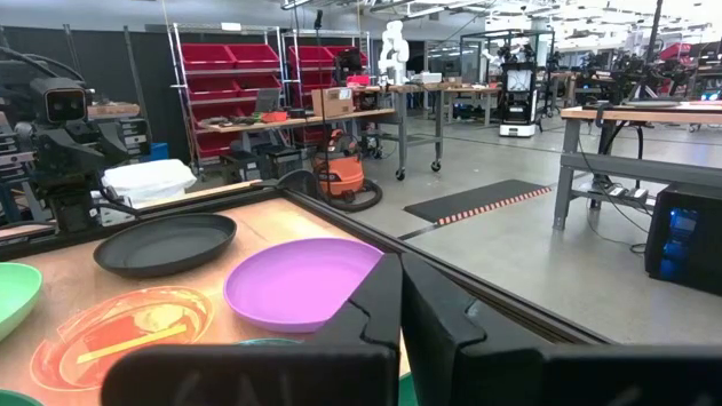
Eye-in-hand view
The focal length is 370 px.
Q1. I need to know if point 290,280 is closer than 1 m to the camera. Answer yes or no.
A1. yes

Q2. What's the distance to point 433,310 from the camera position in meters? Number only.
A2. 0.07

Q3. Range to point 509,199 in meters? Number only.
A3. 3.53

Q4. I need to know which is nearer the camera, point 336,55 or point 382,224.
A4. point 382,224

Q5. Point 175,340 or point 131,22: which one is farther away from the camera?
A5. point 131,22

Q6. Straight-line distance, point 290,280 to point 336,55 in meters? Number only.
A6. 4.40

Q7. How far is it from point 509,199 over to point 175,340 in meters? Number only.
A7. 3.55

